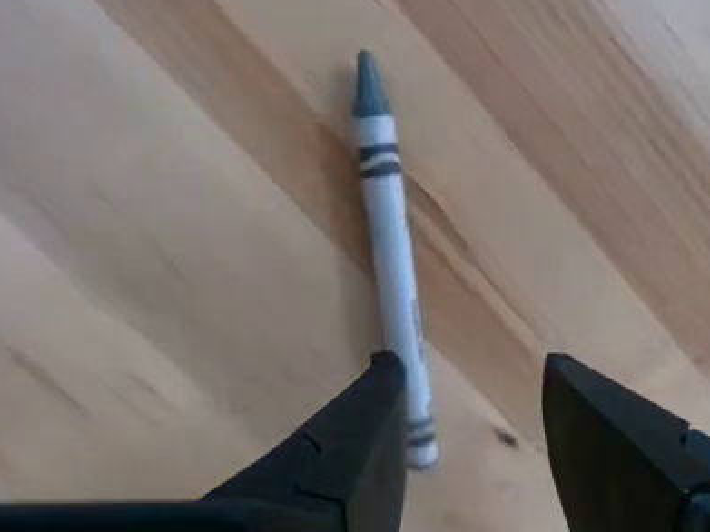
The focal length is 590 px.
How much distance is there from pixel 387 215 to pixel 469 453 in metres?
0.063

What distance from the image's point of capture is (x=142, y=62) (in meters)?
0.123

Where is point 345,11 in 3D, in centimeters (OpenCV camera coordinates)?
(-0.1, -5.2, 12.2)

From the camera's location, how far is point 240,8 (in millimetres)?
122

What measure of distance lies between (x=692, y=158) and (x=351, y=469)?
0.115 meters

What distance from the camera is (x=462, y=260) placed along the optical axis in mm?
132

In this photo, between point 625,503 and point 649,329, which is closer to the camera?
point 625,503

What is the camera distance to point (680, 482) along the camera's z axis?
0.186 feet

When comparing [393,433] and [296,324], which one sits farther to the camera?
[296,324]

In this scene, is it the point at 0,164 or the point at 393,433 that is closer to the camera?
the point at 393,433

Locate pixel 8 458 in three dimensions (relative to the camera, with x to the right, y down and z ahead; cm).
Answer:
(-7.5, 4.2, 13.7)

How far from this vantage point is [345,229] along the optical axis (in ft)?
0.427

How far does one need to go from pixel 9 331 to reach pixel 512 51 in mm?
122

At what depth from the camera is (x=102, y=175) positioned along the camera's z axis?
12.7cm

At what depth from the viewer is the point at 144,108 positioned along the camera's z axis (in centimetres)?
12.5

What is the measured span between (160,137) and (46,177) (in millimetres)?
24

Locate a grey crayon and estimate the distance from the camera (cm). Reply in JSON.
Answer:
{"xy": [389, 251], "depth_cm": 12.5}

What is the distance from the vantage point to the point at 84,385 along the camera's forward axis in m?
0.134
